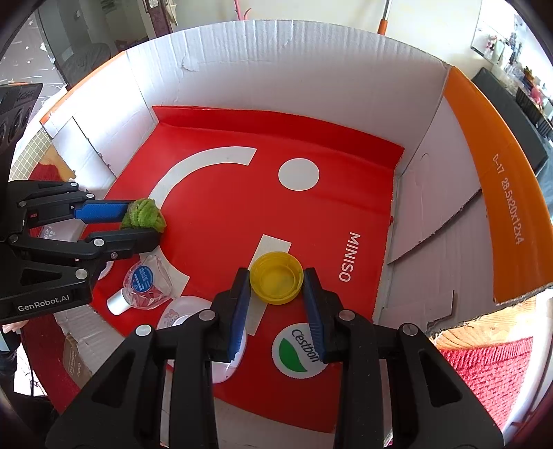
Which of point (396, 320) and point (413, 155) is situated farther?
point (413, 155)

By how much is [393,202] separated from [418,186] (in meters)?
0.031

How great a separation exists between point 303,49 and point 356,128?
0.234 feet

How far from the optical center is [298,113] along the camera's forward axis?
6.09 inches

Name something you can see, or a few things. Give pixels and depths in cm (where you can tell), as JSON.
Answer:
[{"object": "yellow cap", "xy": [277, 278], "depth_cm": 12.3}, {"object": "small clear bottle", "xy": [145, 287]}, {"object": "Cestbon sticker", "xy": [298, 351], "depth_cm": 9.3}]

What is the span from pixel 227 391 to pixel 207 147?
19.6 centimetres

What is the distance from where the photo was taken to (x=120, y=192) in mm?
170

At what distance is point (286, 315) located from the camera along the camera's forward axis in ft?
0.383

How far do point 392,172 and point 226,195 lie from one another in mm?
138

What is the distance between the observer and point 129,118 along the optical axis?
172 millimetres

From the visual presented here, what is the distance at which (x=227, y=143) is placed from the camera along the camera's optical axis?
186 mm

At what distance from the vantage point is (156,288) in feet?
0.370

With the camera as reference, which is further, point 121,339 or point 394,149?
point 394,149

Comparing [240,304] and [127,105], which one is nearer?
[240,304]

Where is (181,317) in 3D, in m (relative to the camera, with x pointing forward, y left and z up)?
(0.097, 0.050, -0.052)

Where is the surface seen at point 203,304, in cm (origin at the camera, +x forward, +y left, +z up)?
(10.6, 4.0, -4.6)

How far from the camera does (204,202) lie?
160mm

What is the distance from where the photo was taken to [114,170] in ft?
0.579
